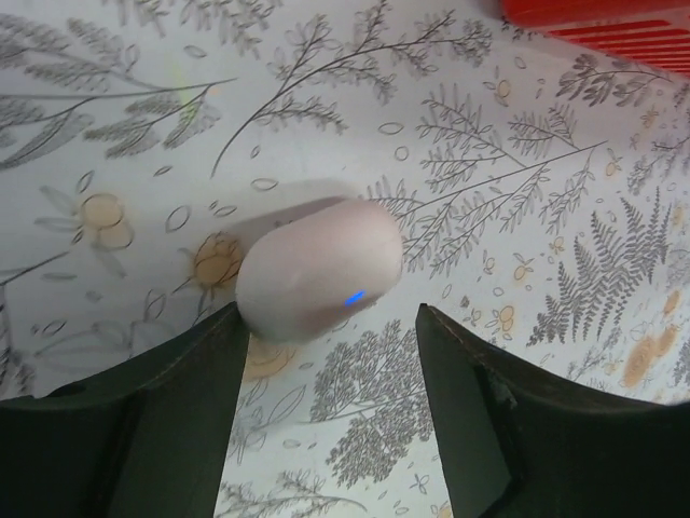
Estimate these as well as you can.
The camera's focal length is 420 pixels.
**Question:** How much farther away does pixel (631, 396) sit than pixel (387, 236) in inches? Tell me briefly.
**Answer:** Relative to pixel (387, 236), pixel (631, 396) is further back by 8.2 inches.

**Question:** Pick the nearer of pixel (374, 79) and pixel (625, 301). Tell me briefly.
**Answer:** Of pixel (374, 79) and pixel (625, 301), nearest the camera position is pixel (374, 79).

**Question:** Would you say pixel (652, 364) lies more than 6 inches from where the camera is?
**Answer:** Yes

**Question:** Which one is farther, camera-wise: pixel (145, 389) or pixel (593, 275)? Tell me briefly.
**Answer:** Measured from the camera, the farther of pixel (145, 389) and pixel (593, 275) is pixel (593, 275).

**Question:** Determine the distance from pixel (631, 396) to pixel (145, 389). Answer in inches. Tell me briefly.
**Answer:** The distance from pixel (631, 396) to pixel (145, 389) is 16.1 inches.

